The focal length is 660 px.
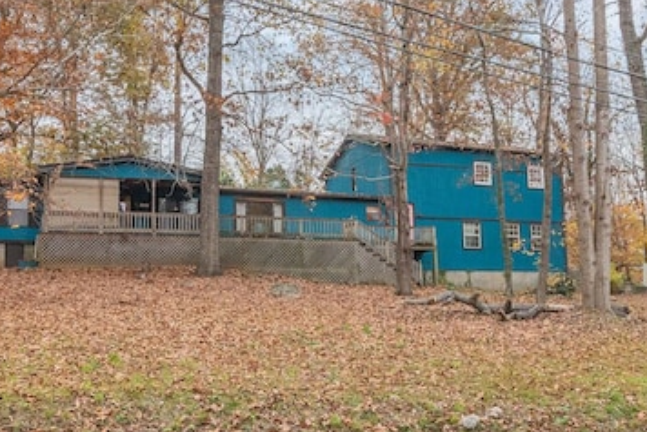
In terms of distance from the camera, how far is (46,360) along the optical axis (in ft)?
24.6

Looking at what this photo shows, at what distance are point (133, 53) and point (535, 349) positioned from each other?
16.5 meters

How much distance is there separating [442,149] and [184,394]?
21.9 metres

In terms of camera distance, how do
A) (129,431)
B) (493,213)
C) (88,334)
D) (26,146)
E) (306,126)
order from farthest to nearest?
(493,213)
(26,146)
(306,126)
(88,334)
(129,431)

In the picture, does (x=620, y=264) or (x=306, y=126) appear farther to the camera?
(x=620, y=264)

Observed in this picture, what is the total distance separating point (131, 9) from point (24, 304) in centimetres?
634

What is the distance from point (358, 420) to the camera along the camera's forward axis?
628 cm

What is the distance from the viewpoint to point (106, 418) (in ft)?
18.9

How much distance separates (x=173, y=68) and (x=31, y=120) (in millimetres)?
5693

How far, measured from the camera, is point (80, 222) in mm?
20064

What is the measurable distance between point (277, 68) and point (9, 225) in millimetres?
10907

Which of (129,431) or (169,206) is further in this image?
(169,206)

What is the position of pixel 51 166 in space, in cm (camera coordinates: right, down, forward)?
(-854, -157, 2085)

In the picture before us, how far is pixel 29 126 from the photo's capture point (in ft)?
66.2

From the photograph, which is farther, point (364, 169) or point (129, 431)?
point (364, 169)

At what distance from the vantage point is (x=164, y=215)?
2087 centimetres

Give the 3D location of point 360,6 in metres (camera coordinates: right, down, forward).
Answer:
(0.91, -5.09, 15.86)

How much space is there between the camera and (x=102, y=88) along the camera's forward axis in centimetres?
1999

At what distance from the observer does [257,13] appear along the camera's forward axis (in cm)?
1683

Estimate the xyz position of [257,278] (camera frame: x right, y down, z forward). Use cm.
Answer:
(-184, 175, 1834)

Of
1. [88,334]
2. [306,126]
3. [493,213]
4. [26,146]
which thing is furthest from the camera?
[493,213]

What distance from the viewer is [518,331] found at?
10.7m

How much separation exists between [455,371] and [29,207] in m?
17.5
